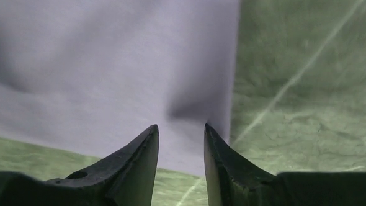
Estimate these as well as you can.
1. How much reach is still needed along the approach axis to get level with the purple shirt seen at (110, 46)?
34 millimetres
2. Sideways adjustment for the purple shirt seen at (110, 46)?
41 millimetres left
